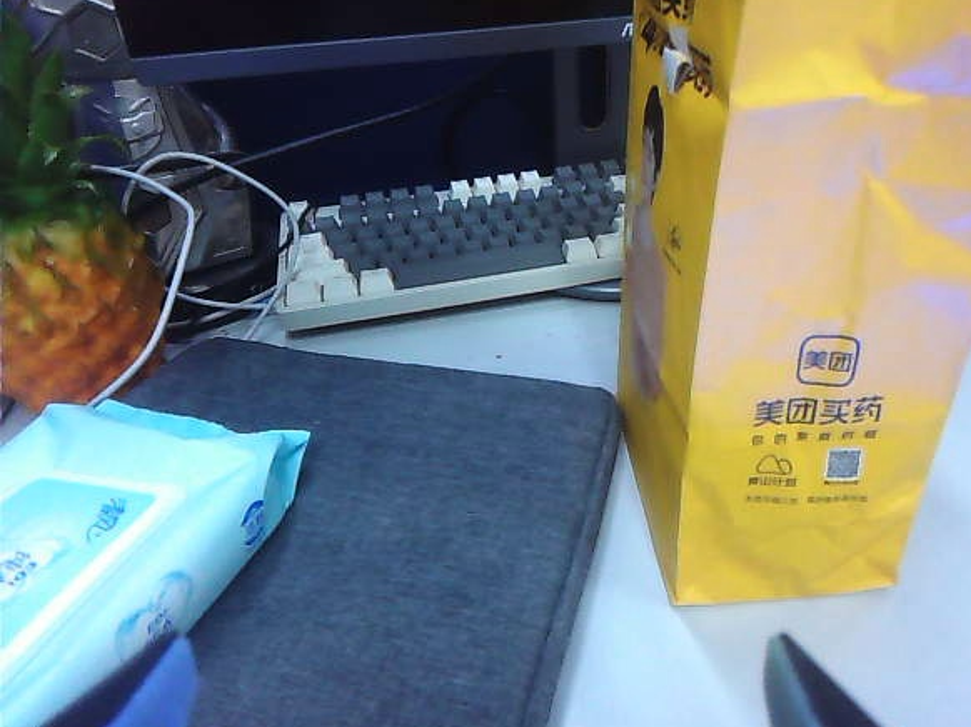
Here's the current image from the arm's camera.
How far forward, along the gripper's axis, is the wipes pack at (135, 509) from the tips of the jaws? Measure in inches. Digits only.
6.1
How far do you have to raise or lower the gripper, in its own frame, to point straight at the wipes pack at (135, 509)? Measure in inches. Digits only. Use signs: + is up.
-4.6
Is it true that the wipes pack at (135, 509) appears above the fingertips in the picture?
yes
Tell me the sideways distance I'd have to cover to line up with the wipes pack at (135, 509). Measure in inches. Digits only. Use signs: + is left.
5.8
